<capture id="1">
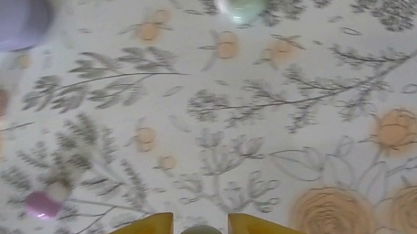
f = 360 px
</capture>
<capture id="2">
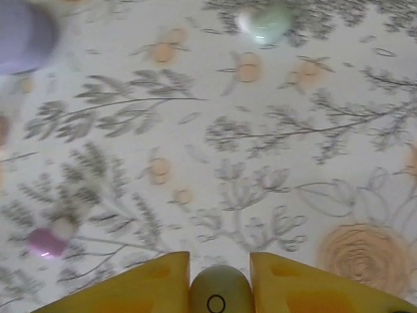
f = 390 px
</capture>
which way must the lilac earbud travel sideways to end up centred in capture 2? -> right
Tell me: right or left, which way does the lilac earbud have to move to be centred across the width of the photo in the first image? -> right
